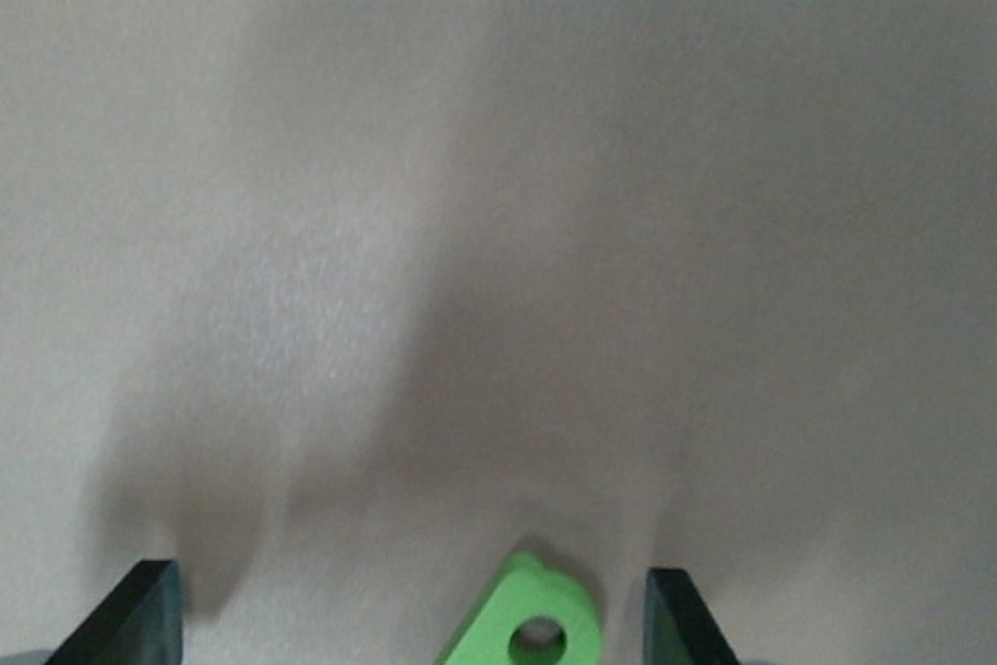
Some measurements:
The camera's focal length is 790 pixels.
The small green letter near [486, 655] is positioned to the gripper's right.
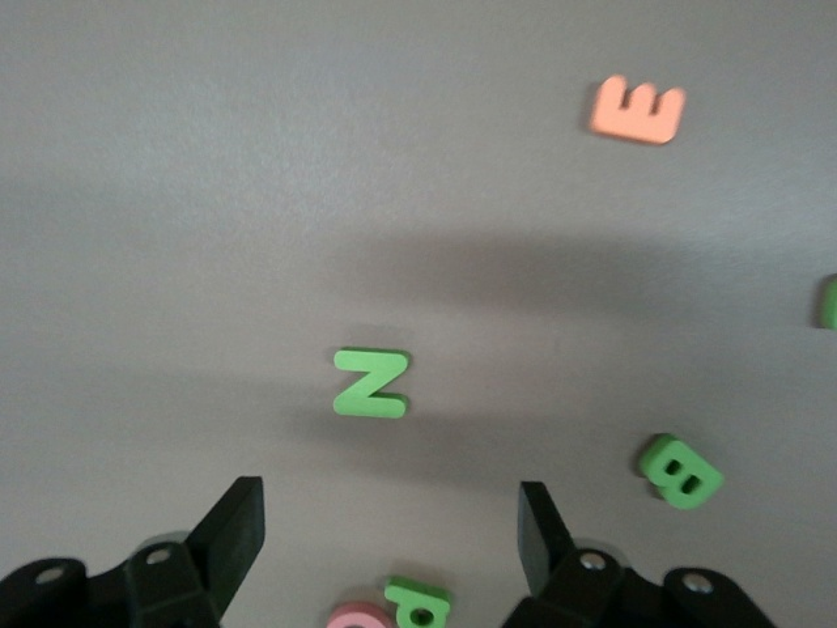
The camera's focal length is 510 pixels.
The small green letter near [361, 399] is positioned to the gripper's left.
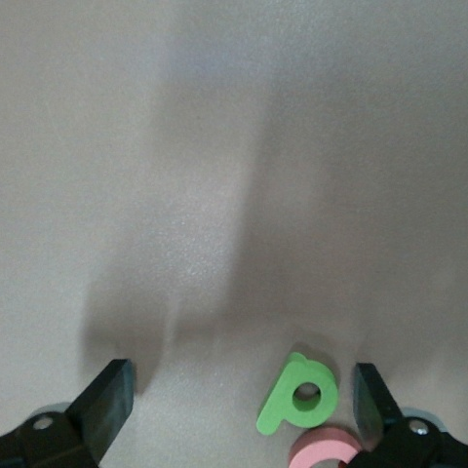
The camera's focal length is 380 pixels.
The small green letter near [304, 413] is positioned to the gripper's right.
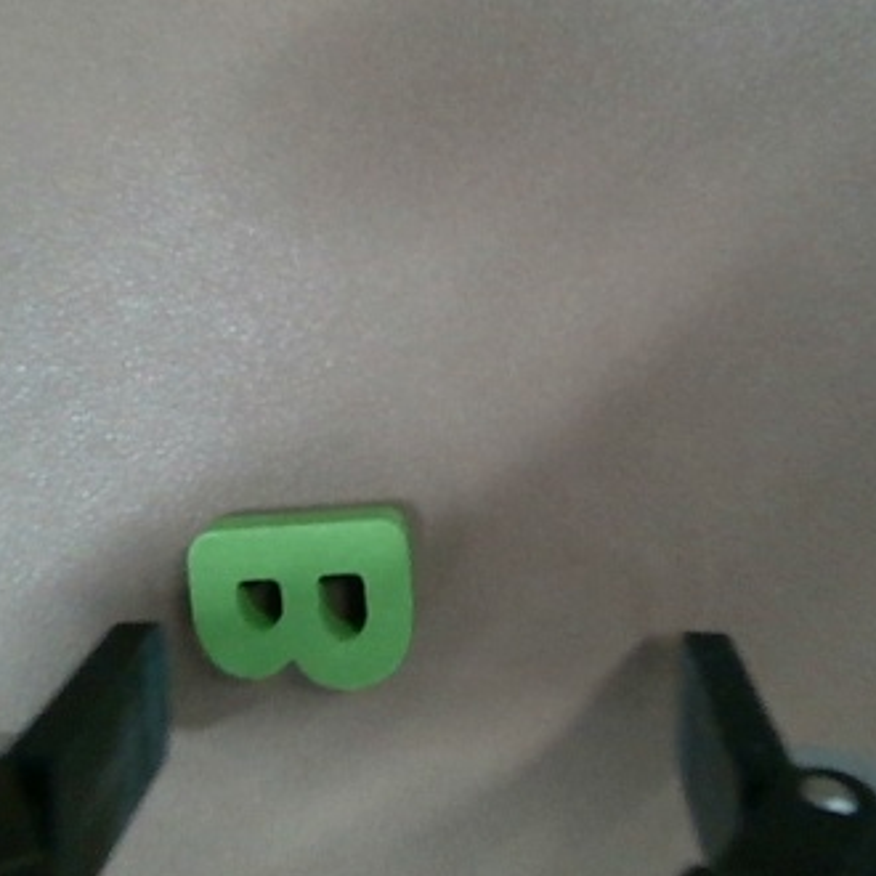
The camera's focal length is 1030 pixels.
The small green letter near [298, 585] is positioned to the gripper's left.
